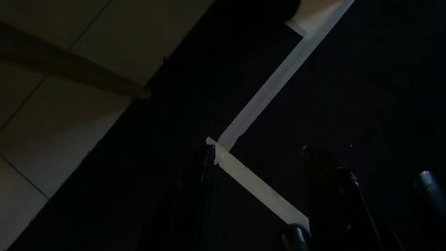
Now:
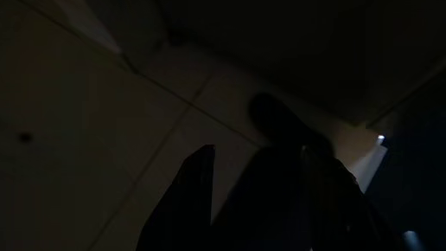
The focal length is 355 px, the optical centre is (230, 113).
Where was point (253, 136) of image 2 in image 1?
out of view
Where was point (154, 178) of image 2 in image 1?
[121, 8]
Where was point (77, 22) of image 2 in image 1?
out of view
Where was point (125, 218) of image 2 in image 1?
[90, 43]
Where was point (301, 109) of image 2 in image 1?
out of view
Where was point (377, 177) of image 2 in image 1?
[338, 26]
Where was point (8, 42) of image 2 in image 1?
out of view
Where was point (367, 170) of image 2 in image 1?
[330, 18]
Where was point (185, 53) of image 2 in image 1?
out of view
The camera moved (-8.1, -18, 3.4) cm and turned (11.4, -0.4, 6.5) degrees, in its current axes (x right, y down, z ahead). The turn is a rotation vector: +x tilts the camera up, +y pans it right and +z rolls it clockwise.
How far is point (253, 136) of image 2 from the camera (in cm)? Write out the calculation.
Match in image 1: out of view, so can't triangulate
Depth ≈ 74.0 cm
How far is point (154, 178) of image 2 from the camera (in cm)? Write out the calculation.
Match in image 1: (121, 8)
Lens distortion: small
With the camera's turn undone = (121, 8) rotated by (-11.4, 0.4, -6.5) degrees = (121, 94)
Disparity in y = 94 − 178 = -84 px
Pixels from centre = 94 − 113 = -19 px
Depth = (focal length × move down − pixels from centre × move ahead) ÷ disparity = (355 × (-18) − (-19) × 3.4) ÷ (-84) = (-6390 − (-64.6)) ÷ (-84) = -6325.4 ÷ (-84) = 75.3 cm
